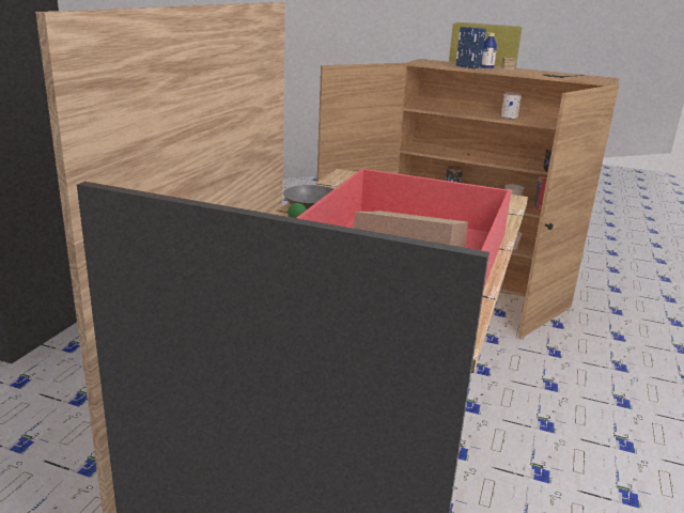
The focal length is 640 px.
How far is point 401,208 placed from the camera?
1732mm

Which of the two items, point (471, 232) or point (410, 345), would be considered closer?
point (410, 345)

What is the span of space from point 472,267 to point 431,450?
310mm

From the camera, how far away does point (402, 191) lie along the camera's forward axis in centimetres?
171.3

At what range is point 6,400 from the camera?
2.174 metres

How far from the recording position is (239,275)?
977mm

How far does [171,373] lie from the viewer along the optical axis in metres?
1.103

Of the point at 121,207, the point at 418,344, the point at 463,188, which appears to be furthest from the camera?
the point at 463,188

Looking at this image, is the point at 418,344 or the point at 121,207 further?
the point at 121,207

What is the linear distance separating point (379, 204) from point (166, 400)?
84.1 cm

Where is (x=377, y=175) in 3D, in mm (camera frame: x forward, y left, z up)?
(1721, -96, 216)

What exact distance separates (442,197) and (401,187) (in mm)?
114

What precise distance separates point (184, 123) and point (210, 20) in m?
0.276

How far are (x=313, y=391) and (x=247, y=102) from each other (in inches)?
45.18

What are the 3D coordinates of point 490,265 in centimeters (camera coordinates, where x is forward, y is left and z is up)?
(140.1, -32.3, -2.0)

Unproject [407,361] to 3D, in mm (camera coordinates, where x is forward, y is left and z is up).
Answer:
(931, -95, -152)

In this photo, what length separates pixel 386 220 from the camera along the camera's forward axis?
1.365 metres

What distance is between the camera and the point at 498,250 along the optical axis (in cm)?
156.6

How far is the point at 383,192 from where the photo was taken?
173.4 centimetres

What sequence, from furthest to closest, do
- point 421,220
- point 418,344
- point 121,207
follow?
1. point 421,220
2. point 121,207
3. point 418,344

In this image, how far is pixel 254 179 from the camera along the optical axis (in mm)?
2050

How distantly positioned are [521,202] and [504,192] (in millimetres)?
327
